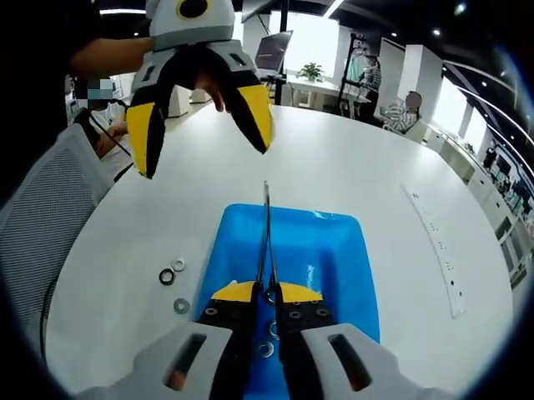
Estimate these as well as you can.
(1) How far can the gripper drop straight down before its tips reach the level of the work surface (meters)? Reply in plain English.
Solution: To bring its tips level with the work surface, the hand must descend 0.03 m.
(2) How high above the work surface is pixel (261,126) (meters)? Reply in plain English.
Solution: Pixel (261,126) is 0.13 m above the work surface.
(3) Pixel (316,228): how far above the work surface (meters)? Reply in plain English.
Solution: Measured up from the work surface, pixel (316,228) is at 0.04 m.
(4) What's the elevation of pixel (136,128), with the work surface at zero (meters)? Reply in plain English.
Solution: Measured up from the work surface, pixel (136,128) is at 0.14 m.
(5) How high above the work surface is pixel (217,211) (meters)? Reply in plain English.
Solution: Measured up from the work surface, pixel (217,211) is at 0.00 m.
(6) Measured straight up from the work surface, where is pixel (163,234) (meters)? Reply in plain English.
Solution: Measured up from the work surface, pixel (163,234) is at 0.00 m.
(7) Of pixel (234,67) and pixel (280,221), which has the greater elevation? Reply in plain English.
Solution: The one that's higher is pixel (234,67).
